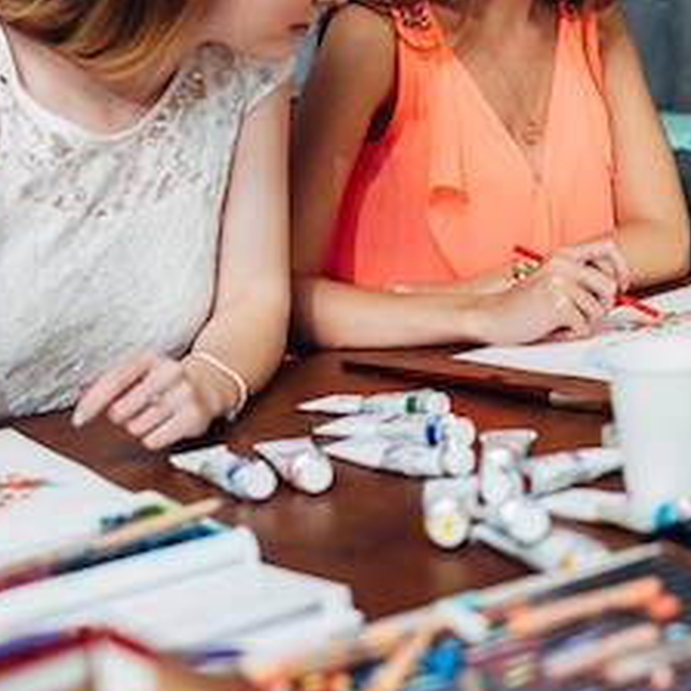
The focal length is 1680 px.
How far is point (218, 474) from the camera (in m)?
1.051
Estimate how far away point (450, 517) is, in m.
0.906
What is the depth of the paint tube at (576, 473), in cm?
100.9
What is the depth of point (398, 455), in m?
1.061
